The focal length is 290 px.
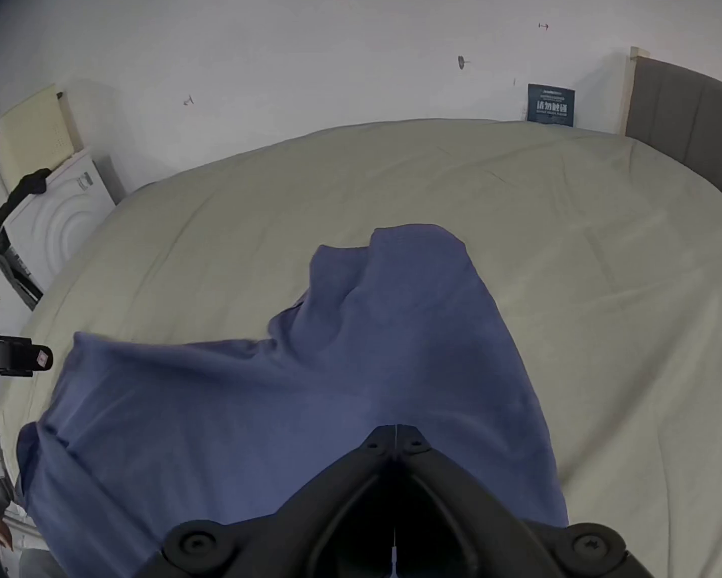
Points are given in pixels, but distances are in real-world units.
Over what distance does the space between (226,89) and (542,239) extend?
109.9cm

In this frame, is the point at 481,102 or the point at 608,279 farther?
the point at 481,102

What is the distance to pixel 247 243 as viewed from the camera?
0.384m

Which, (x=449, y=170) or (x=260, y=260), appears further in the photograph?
(x=449, y=170)

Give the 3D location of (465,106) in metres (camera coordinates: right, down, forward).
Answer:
(0.317, -0.598, 0.766)

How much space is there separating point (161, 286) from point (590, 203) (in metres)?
0.631

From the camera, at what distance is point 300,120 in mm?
877

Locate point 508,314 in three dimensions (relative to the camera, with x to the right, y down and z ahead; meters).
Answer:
(0.124, 0.020, 0.219)

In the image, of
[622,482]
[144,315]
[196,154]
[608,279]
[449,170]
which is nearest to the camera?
[622,482]

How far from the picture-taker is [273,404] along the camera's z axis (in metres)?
0.199

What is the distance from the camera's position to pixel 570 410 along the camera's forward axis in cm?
15.1

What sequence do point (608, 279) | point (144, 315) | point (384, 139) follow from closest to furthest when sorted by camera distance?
point (608, 279) → point (144, 315) → point (384, 139)

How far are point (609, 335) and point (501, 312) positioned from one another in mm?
102

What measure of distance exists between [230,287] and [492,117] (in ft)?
3.022

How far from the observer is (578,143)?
18.89 inches

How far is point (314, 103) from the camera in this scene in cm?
83.3

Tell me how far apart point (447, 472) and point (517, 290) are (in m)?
0.210

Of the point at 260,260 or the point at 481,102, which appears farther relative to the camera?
the point at 481,102

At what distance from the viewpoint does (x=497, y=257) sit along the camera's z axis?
0.878ft

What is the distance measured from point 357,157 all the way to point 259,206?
22.1 cm

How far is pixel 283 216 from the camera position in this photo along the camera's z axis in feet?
1.359

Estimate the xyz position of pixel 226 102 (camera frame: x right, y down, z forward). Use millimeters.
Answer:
(-507, -681, 842)

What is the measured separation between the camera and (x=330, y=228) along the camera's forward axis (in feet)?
1.189
